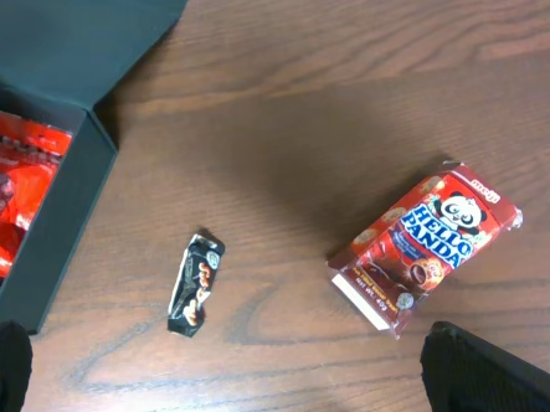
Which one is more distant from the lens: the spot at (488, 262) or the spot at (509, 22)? the spot at (509, 22)
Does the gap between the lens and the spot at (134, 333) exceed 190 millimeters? yes
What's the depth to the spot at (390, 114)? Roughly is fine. approx. 409 millimeters
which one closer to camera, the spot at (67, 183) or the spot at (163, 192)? the spot at (67, 183)
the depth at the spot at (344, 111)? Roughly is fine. approx. 405 millimeters
